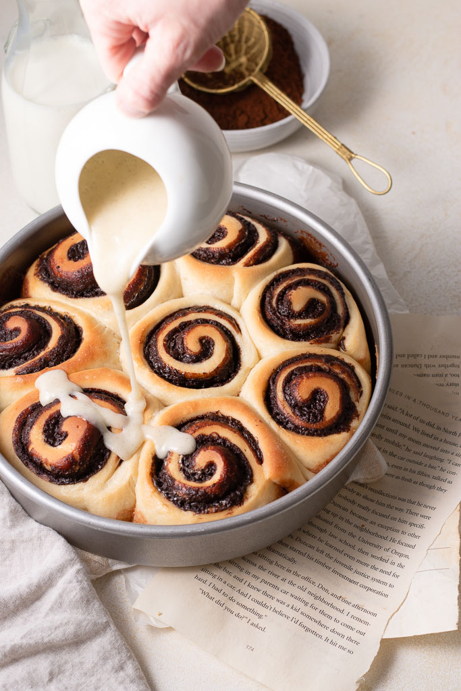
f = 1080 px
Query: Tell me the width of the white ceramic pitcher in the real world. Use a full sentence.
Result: From the image, the width of the white ceramic pitcher is estimated at 8.7 centimetres.
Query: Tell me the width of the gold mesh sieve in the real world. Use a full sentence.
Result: From the image, the width of the gold mesh sieve is estimated at 5.2 centimetres.
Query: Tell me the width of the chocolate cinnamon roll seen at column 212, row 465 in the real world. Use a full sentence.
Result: From the image, the width of the chocolate cinnamon roll seen at column 212, row 465 is estimated at 8.2 centimetres.
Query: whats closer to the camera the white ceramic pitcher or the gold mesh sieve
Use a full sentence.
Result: Between the white ceramic pitcher and the gold mesh sieve, the one closer to the camera is the white ceramic pitcher.
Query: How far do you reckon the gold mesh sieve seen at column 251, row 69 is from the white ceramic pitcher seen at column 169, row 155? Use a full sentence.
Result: The distance separating the gold mesh sieve seen at column 251, row 69 and the white ceramic pitcher seen at column 169, row 155 is roughly 30.8 centimetres.
